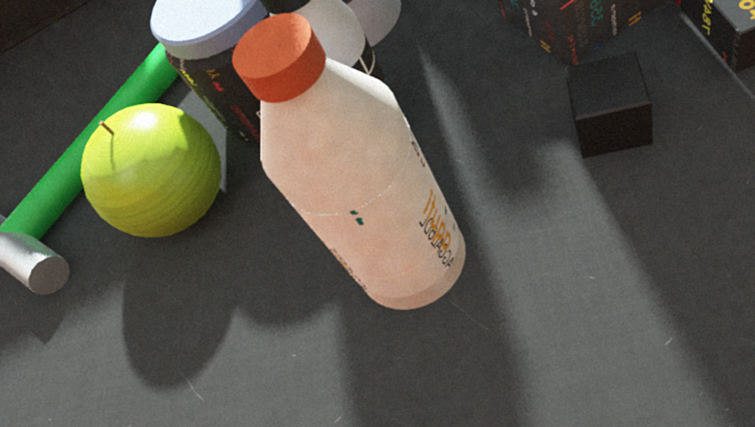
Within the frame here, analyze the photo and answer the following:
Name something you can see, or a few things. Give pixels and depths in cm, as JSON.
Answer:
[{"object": "bottle", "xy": [350, 165], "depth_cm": 24.5}]

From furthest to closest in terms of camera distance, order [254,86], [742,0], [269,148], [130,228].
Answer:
1. [130,228]
2. [742,0]
3. [269,148]
4. [254,86]

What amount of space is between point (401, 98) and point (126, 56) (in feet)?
0.879

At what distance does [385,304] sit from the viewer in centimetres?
34.0

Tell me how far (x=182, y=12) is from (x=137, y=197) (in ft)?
0.363

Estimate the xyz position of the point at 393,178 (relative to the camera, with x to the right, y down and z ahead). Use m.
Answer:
(0.006, -0.014, 0.260)

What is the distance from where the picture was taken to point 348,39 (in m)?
0.321

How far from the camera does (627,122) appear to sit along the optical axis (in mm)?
323

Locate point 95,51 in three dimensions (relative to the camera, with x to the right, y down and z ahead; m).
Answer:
(-0.245, -0.141, 0.573)

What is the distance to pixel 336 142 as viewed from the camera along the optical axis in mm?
241

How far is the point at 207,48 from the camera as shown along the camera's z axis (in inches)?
14.45

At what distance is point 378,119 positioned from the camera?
0.248 m

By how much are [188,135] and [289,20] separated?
0.565 feet

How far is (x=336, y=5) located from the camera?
12.46 inches

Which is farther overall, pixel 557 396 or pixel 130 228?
pixel 130 228

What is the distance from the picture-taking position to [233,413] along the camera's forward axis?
341 mm

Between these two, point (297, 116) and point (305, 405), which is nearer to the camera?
point (297, 116)

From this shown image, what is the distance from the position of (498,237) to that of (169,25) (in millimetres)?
221
